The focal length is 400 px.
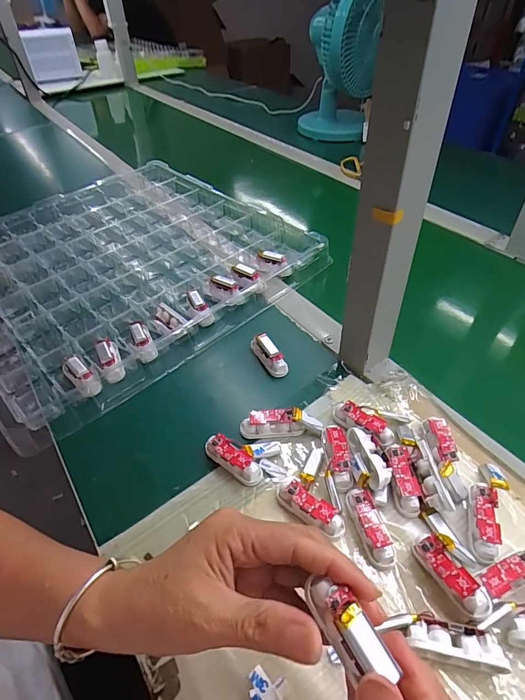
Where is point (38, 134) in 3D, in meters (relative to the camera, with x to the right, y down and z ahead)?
(-0.781, -0.754, 1.407)

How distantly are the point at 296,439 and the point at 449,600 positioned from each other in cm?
17.4

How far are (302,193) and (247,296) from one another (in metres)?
0.736

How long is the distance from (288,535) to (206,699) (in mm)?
139

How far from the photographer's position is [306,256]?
0.588 m

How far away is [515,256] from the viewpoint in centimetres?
60.4

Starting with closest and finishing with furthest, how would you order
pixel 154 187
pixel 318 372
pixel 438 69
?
pixel 438 69
pixel 318 372
pixel 154 187

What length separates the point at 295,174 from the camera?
1055 millimetres

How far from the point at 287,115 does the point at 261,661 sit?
1259mm

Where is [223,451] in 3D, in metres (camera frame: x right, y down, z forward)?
(-0.036, 0.092, 0.365)

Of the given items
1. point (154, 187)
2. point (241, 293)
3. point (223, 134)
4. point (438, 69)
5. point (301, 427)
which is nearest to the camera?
point (438, 69)

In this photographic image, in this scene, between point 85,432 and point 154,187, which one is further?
point 154,187

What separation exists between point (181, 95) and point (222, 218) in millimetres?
1099

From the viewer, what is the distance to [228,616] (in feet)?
0.629

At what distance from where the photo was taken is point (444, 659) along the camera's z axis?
0.260m

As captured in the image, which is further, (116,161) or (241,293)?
(116,161)

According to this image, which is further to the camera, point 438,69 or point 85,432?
point 85,432

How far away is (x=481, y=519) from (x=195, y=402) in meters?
0.282

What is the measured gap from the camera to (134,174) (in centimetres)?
80.2

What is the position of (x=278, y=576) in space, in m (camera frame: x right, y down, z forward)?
(0.009, 0.130, 0.231)

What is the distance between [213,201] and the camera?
2.318ft

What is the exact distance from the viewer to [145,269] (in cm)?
59.2

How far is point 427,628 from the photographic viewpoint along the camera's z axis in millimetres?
268
